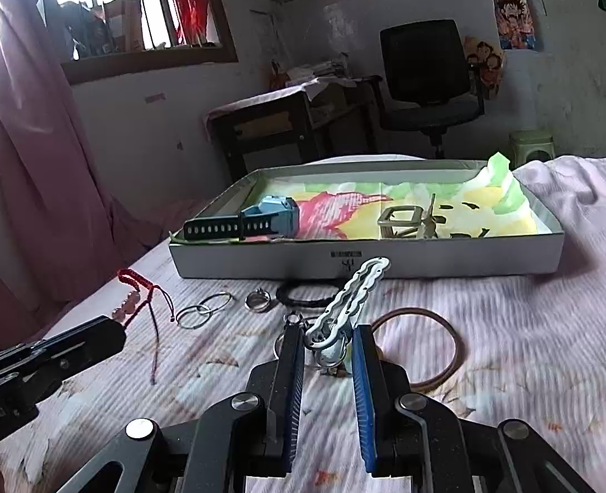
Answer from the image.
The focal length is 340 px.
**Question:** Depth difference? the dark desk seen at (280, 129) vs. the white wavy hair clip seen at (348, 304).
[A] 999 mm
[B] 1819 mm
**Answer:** [A]

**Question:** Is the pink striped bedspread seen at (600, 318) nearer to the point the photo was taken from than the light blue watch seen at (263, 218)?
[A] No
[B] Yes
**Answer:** [B]

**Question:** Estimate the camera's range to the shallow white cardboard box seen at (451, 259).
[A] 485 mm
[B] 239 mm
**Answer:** [B]

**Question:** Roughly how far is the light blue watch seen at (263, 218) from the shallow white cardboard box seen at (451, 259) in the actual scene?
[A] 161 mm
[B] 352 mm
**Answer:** [A]

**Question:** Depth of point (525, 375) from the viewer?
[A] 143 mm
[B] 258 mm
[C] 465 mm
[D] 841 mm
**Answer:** [A]

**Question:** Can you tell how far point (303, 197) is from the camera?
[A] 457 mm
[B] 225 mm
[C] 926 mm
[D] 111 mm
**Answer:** [A]

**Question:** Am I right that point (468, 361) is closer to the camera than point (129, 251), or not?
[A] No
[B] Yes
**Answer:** [B]

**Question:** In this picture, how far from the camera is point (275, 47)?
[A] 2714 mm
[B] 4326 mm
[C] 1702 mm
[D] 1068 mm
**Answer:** [C]

